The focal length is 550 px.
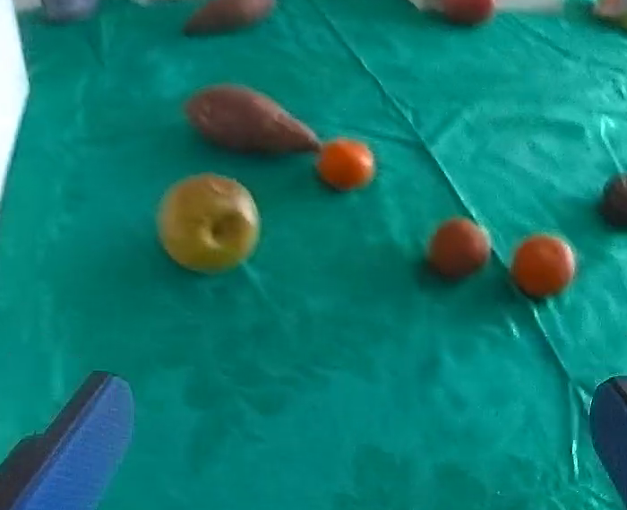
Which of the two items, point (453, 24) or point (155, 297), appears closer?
point (155, 297)

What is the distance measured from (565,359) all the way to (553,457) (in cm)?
5.6

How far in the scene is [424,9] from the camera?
1.845ft

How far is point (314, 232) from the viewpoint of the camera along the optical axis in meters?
0.311

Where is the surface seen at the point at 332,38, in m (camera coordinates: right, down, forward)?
(0.016, -0.202, 0.490)

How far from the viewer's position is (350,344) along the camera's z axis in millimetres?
260

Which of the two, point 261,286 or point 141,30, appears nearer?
point 261,286

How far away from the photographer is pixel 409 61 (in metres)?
0.467

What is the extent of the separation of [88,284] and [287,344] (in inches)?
4.37

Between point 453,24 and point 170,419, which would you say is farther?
point 453,24

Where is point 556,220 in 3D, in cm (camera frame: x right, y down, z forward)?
(15.4, -2.0, 32.6)

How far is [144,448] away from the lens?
0.217 m

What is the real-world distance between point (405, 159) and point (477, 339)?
14.7 centimetres

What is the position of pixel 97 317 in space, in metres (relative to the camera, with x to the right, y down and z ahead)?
(-0.109, 0.032, 0.262)

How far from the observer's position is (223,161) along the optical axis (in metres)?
0.352

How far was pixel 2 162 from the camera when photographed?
0.329 m

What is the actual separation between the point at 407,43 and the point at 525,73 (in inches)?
4.57

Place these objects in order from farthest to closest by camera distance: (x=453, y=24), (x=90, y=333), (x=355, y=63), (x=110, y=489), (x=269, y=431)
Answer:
(x=453, y=24), (x=355, y=63), (x=90, y=333), (x=269, y=431), (x=110, y=489)

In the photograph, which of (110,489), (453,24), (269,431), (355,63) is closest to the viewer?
(110,489)

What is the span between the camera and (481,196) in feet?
1.111

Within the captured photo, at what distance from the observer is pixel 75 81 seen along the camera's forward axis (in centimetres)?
42.0

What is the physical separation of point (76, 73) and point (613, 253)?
17.32 inches

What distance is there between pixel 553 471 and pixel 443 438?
0.052m
